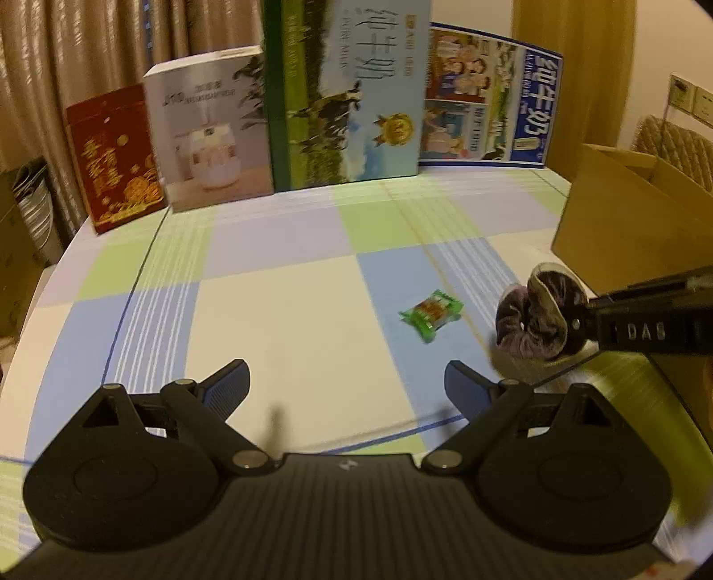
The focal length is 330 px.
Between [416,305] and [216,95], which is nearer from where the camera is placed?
[416,305]

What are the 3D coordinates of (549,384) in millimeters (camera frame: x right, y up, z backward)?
(148, -75, -204)

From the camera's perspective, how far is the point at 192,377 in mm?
208

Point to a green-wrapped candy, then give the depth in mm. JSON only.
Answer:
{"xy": [432, 314], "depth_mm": 238}

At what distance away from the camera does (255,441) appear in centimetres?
17.8

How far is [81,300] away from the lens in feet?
0.842

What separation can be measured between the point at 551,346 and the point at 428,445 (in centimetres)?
9.5

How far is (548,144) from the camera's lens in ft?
1.624

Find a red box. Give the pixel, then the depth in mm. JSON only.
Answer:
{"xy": [113, 156], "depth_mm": 305}

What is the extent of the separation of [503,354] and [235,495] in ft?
0.738

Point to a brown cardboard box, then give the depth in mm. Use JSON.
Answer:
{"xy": [624, 232], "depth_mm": 221}

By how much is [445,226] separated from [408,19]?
10.26 inches

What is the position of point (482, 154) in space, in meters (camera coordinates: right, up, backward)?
(0.224, 0.213, -0.493)

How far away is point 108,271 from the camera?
291 millimetres

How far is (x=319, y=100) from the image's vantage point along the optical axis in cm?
34.7

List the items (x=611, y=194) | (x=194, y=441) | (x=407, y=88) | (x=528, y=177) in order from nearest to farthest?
(x=194, y=441) → (x=611, y=194) → (x=407, y=88) → (x=528, y=177)

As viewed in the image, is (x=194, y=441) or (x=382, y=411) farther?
(x=382, y=411)

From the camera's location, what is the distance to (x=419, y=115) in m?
0.397

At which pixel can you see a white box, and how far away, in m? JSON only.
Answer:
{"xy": [209, 134], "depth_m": 0.331}

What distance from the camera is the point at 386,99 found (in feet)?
1.214

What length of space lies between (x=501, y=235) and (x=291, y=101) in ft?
0.934
